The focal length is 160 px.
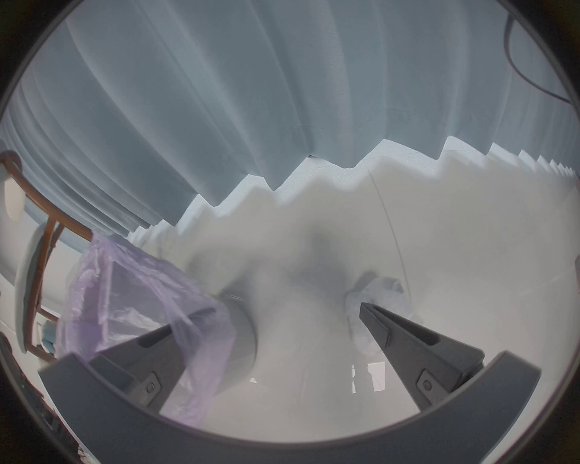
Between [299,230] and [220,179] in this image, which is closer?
[299,230]

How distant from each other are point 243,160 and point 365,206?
13.00 inches

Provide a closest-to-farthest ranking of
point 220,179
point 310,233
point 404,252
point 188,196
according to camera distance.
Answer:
point 404,252, point 310,233, point 220,179, point 188,196

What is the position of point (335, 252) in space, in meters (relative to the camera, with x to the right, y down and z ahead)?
(0.081, 0.035, 0.269)

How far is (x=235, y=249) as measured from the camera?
0.34 meters

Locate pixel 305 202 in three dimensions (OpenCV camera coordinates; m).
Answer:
(0.036, -0.067, 0.341)

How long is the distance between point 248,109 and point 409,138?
352 mm

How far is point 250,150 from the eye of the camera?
27.2 centimetres

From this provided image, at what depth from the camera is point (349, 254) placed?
0.26 m

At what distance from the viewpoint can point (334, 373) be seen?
0.17 metres

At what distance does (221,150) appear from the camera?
342 mm

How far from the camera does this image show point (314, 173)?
0.38 meters

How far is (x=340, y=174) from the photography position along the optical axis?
0.35 m

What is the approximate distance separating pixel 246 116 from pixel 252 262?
0.27 m

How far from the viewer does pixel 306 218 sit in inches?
12.59

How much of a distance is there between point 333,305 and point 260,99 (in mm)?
357

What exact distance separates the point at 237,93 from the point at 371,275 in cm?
35.6

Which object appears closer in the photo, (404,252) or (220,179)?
(404,252)

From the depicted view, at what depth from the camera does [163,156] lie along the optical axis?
274mm

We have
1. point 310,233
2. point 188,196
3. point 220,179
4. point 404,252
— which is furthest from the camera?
point 188,196

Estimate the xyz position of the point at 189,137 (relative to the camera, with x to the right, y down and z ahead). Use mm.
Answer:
(-219, -210, 275)

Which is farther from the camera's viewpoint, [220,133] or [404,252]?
[220,133]

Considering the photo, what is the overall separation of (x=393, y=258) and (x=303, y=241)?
164mm
